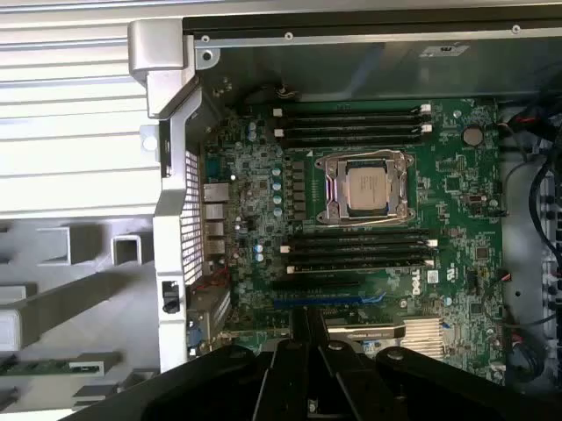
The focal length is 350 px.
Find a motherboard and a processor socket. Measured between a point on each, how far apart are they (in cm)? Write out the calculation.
Motherboard: pixel (357, 210), depth ≈ 35.2 cm
Processor socket: pixel (365, 183), depth ≈ 34.9 cm
Gap in the image plane ≈ 2.8 cm
Depth gap = 35.2 − 34.9 = 0.3 cm
Total distance = √(gap in the image plane² + depth gap²) = √(2.8² + 0.3²) = 2.8 cm
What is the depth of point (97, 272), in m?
0.373
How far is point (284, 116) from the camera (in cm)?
34.5
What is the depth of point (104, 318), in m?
0.375
